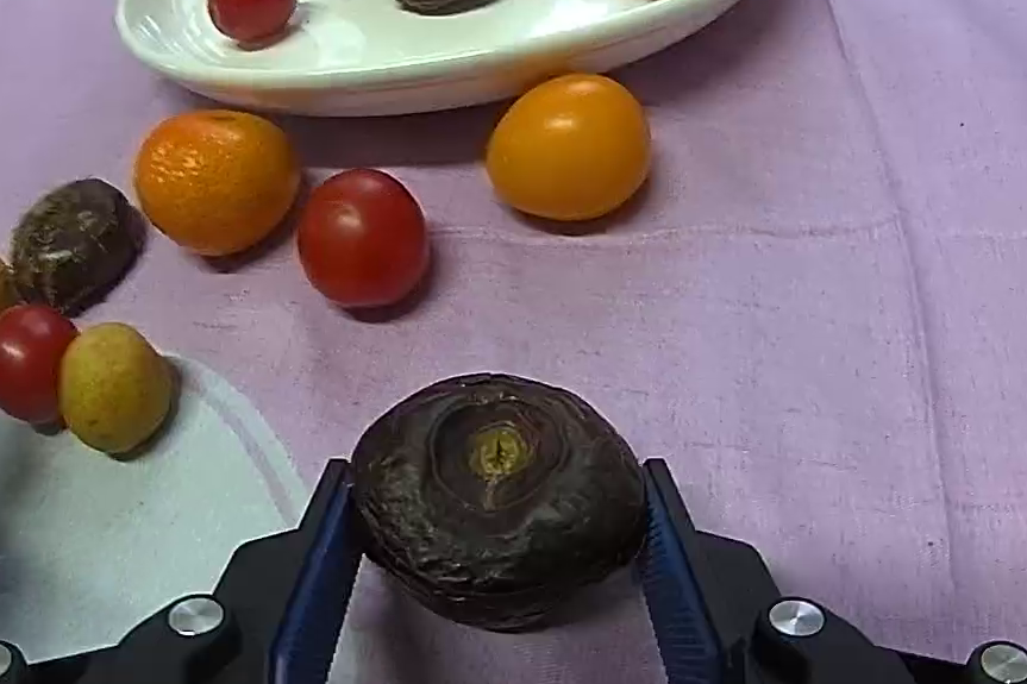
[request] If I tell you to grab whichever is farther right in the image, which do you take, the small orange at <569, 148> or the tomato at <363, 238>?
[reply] The small orange
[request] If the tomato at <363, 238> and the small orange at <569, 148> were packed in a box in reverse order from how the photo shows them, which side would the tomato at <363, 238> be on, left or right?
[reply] Right
